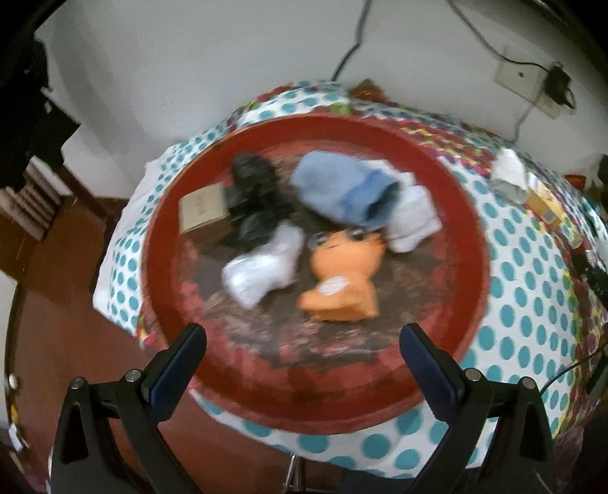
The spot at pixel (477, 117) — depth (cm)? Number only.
29.5
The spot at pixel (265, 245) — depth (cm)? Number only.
17.5
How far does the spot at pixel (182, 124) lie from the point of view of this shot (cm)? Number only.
50.4
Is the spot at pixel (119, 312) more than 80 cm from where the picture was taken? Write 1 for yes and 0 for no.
0
